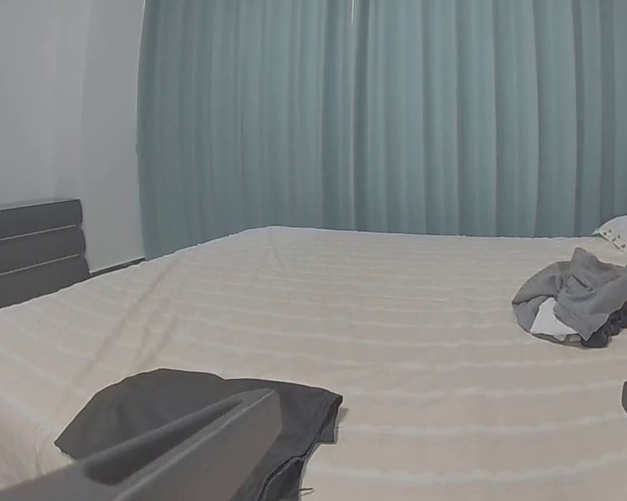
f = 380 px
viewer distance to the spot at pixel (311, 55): 2.0m
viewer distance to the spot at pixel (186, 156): 2.5m
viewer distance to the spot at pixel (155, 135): 2.6m
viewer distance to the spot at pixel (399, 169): 1.9m
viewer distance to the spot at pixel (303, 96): 2.1m
